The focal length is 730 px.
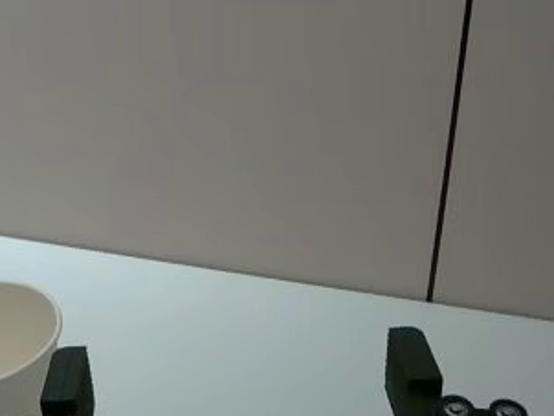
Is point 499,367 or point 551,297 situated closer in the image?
point 499,367

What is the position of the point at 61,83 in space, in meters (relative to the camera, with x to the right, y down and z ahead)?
(-0.173, -0.100, 0.563)

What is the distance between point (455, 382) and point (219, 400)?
161 millimetres

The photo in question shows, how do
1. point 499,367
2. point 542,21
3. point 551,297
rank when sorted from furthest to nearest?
point 551,297, point 499,367, point 542,21

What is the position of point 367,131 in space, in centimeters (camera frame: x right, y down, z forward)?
(6.6, -5.7, 53.1)

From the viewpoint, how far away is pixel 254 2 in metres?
0.50

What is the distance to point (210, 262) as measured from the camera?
24.23 inches

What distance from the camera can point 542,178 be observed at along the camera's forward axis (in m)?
0.52

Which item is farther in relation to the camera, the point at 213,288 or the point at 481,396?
the point at 213,288

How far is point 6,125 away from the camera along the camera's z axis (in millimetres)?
592

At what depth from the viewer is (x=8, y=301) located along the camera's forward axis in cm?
39.5

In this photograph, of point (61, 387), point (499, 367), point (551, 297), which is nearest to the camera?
point (61, 387)

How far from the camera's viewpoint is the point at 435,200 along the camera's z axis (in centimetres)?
54.7

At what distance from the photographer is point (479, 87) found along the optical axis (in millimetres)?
498

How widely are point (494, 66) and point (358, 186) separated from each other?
0.432 feet

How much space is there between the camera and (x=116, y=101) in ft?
1.84

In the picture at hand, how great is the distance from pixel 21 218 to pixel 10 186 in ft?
0.11

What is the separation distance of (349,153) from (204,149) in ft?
0.37

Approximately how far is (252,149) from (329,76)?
0.09 m

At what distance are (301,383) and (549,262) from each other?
0.20 meters

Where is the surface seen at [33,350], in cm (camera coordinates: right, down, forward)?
(-13.4, 7.9, 39.6)

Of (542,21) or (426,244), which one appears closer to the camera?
(542,21)

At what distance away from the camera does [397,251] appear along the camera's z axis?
57.4 centimetres
